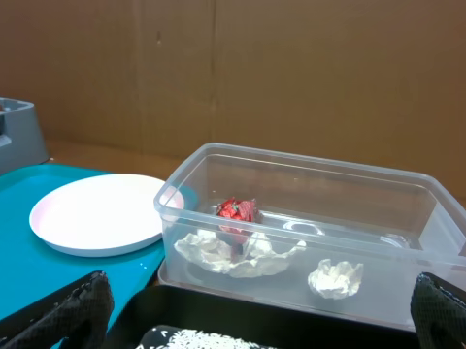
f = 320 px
Q1. How far away from the viewer does the teal tray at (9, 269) sit? Report lengths in centimeters. Format: JSON
A1. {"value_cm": 32.9}

Q2. How far should you strafe to line up with the teal tray? Report lengths in centimeters. Format: JSON Use signs: + is right.
A2. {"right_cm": -26.6}

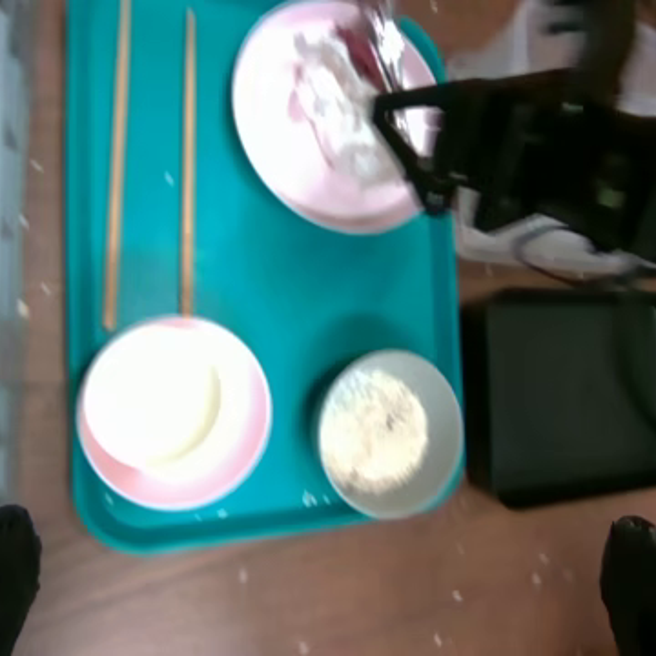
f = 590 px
Q3. How far away from the viewer does the teal tray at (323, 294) sit? Report lengths in centimeters. Format: JSON
A3. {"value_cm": 46.9}

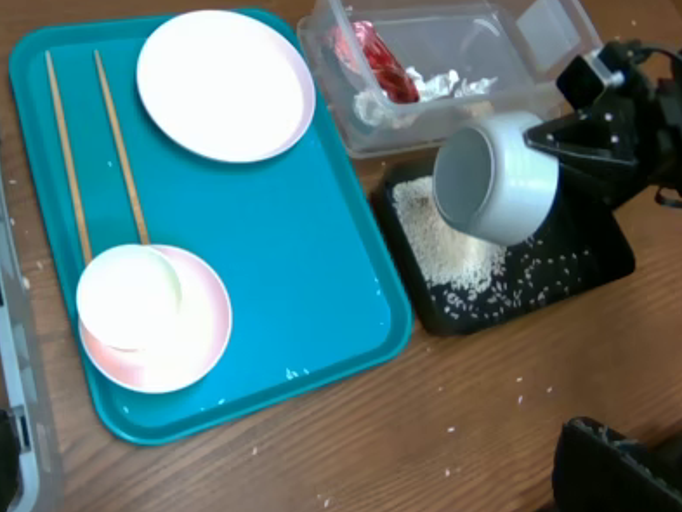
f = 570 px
Q4. How far away from the viewer does the small pink bowl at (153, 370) sit? Report lengths in centimeters. Format: JSON
A4. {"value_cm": 43.8}

